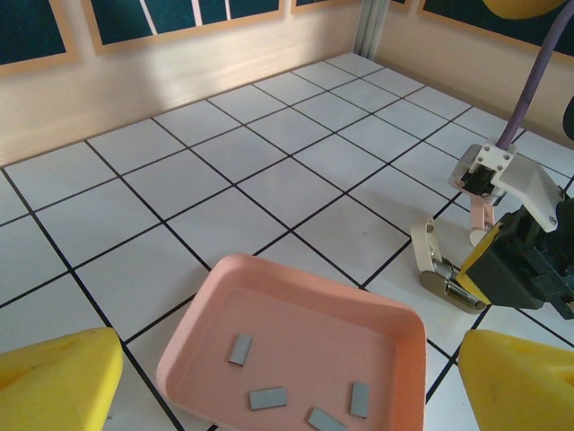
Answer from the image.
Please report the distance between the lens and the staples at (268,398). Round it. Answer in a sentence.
Looking through the camera, the staples at (268,398) are about 27 cm away.
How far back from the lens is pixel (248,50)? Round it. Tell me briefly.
The depth at pixel (248,50) is 61 cm.
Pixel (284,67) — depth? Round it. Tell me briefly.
The z-distance from the camera to pixel (284,67) is 69 cm.
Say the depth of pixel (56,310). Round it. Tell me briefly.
The depth of pixel (56,310) is 31 cm.
